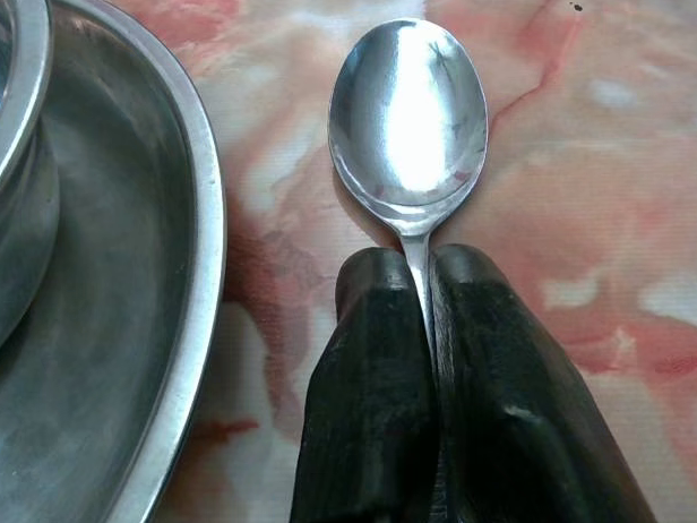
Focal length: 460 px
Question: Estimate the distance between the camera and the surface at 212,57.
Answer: About 144 millimeters.

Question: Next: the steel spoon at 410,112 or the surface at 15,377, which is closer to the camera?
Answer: The surface at 15,377.

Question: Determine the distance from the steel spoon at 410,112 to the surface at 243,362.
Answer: About 74 millimeters.

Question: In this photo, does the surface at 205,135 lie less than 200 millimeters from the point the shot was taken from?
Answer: Yes.

